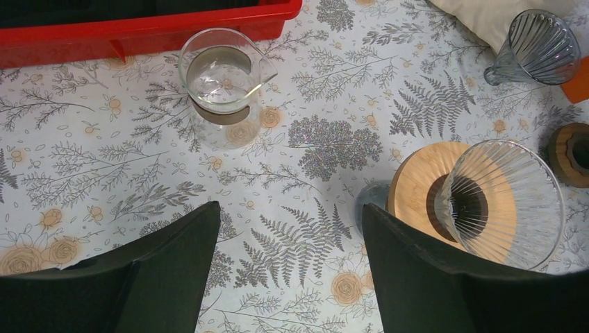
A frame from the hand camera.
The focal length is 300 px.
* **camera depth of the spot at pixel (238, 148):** 0.379 metres
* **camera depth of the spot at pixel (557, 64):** 0.409 metres
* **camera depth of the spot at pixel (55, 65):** 0.359 metres
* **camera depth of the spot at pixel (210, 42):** 0.266 metres
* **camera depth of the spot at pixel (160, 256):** 0.083 metres
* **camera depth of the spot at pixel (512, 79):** 0.424 metres
